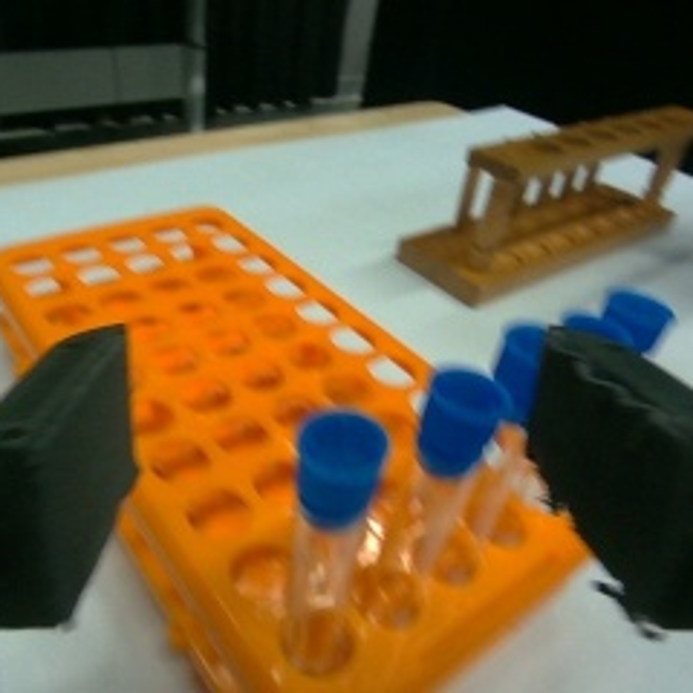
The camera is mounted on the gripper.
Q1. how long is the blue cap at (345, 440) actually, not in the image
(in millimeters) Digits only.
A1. 19

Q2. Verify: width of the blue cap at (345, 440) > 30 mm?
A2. no

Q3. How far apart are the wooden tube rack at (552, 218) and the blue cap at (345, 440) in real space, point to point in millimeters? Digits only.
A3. 405

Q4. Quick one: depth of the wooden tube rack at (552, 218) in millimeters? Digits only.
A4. 452

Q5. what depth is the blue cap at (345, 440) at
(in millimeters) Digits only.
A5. 112

